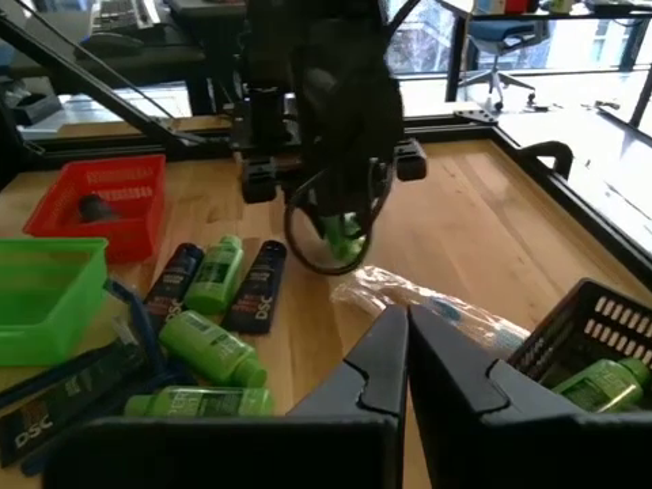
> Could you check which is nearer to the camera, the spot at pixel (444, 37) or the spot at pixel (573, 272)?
the spot at pixel (573, 272)
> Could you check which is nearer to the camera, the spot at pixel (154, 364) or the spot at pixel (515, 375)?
the spot at pixel (515, 375)
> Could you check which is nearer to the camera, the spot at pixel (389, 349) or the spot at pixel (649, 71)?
the spot at pixel (389, 349)
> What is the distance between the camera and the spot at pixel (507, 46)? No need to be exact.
3.09 meters
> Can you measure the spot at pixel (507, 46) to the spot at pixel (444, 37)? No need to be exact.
0.48 meters
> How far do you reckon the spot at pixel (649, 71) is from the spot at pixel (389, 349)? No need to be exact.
3.51 meters
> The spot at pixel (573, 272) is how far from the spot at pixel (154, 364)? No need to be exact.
0.41 meters
